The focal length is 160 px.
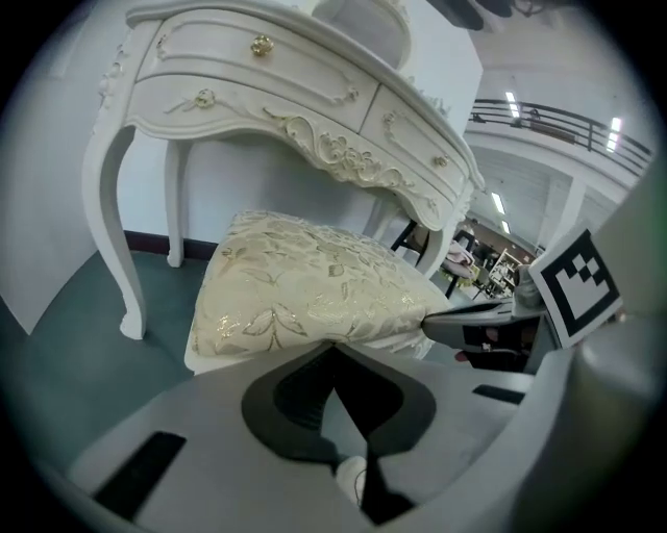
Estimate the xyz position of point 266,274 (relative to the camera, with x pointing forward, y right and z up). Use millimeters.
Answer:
(118, -53, -6)

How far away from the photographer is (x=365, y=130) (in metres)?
0.23

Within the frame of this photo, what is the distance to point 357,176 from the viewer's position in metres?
0.28

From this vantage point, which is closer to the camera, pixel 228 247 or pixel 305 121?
pixel 228 247

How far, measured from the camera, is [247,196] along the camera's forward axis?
567 mm

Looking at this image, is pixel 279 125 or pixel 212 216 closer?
pixel 279 125

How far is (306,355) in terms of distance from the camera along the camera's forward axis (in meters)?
0.09

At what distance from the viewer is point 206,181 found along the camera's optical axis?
46.5cm

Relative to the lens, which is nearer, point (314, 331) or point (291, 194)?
point (314, 331)

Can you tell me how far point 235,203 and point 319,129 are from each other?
0.53 m

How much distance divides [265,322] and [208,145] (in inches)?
27.21

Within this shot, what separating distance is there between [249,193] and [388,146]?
547 millimetres

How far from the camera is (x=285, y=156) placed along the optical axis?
529 mm

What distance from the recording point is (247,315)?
0.314 ft

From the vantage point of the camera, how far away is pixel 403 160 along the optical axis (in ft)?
0.93

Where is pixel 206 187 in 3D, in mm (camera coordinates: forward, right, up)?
(478, -495, 309)

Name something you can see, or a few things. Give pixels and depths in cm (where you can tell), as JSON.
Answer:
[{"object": "dressing table", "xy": [303, 94]}, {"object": "stool", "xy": [303, 286], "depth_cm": 12.3}]

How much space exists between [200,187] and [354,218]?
0.73 meters
